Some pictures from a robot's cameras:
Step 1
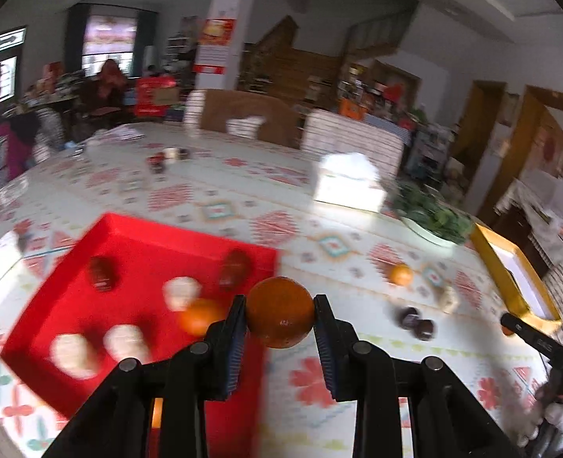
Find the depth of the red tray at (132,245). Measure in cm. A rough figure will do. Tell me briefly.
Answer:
The red tray at (132,245) sits about 27 centimetres away.
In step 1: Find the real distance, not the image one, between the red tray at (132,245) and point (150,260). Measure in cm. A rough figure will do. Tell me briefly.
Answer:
About 4 centimetres, straight-line.
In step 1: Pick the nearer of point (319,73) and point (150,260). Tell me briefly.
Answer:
Looks like point (150,260).
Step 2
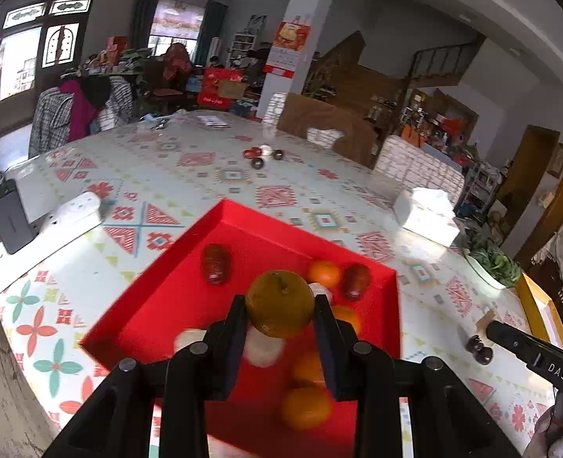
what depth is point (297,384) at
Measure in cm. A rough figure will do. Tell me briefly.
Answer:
16 centimetres from the camera.
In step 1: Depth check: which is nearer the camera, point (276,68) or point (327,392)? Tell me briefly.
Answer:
Point (327,392).
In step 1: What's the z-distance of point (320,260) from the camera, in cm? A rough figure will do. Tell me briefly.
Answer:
33 centimetres, roughly.
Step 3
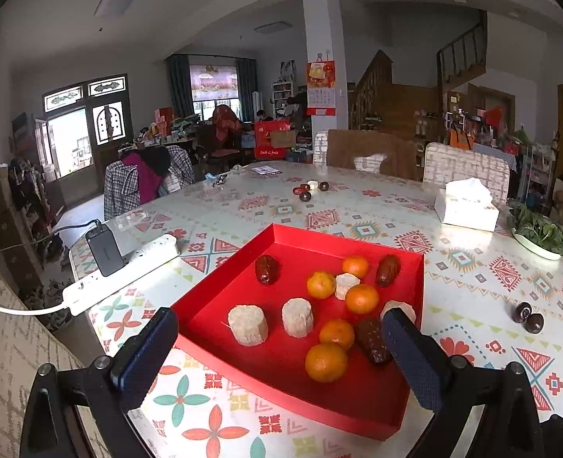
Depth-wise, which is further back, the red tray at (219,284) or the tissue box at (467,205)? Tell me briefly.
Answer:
Probably the tissue box.
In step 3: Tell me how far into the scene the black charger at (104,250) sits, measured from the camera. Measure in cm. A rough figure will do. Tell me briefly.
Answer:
Estimated at 28 centimetres.
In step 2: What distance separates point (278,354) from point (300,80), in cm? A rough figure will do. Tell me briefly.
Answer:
Close to 288 centimetres.
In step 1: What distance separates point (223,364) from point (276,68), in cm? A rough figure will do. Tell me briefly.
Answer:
Close to 430 centimetres.
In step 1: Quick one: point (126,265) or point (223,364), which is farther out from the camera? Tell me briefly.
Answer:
I'd go with point (126,265).
